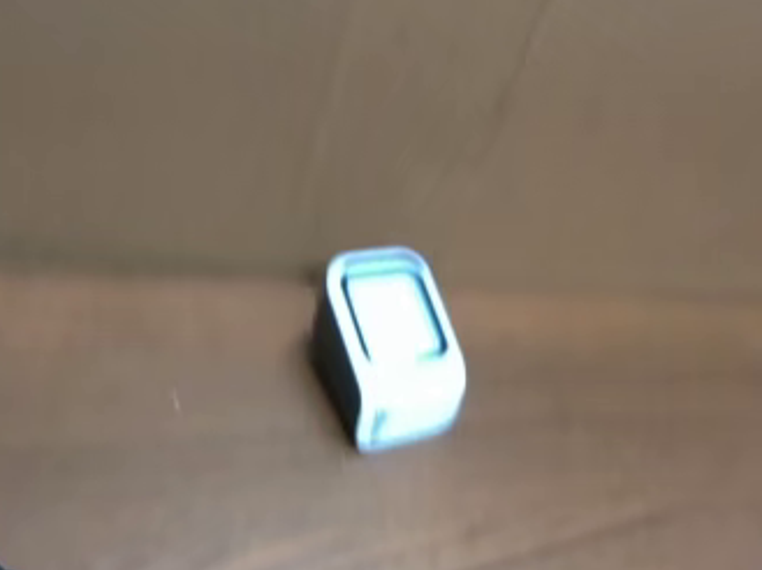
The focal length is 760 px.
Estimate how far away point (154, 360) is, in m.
0.567
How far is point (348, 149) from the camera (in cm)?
59.3
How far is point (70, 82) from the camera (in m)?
0.510
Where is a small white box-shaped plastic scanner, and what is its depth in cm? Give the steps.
Position in the image: (385, 346)
Endpoints: (352, 250), (415, 439)
Size in pixels = √((415 - 352)² + (439 - 250)²) = 199 px
Real size ≈ 15.0 cm
Depth = focal length · real size / size in pixels = 760 · 15.0 / 199 = 57.3 cm
